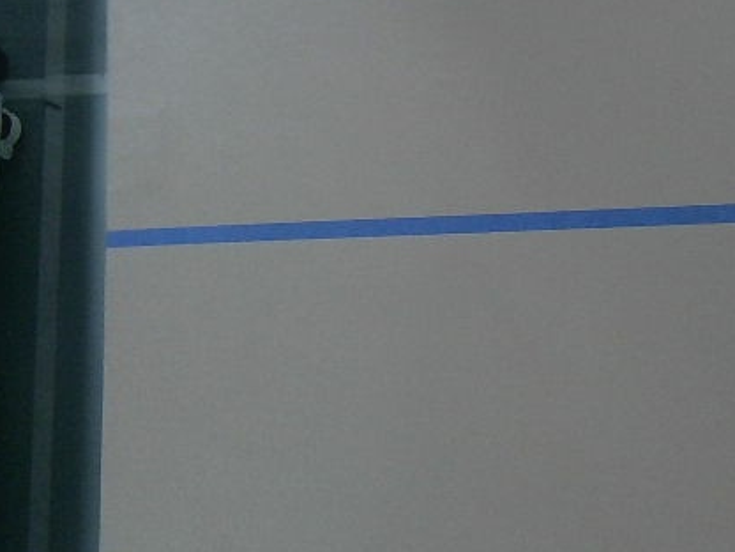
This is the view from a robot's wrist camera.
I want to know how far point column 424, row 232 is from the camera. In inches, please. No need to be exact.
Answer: I'd say 17in.
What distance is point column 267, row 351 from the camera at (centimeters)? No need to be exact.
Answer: 45cm.
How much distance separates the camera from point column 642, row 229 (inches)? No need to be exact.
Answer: Close to 17in.
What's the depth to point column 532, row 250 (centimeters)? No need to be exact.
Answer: It's roughly 43cm from the lens.
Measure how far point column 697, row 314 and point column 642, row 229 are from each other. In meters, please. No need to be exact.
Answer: roughly 0.05m
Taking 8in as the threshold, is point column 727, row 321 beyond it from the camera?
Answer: yes
